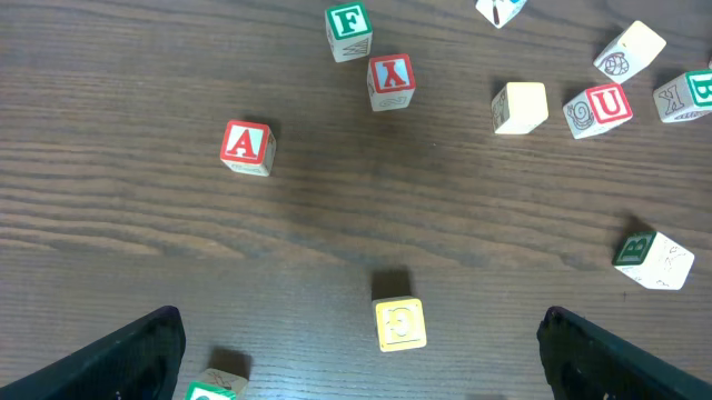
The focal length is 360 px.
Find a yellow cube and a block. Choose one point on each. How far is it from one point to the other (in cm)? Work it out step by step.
Yellow cube: at (396, 311), depth ≈ 23.3 cm
Block: at (634, 49), depth ≈ 28.1 cm
Gap across the image ≈ 27.1 cm
Depth gap = 28.1 - 23.3 = 4.8 cm
Distance = √(gap across the image² + depth gap²) = √(27.1² + 4.8²) = 27.5 cm
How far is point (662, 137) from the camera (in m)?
0.301
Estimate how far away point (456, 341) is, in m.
0.260
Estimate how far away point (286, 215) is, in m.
0.272
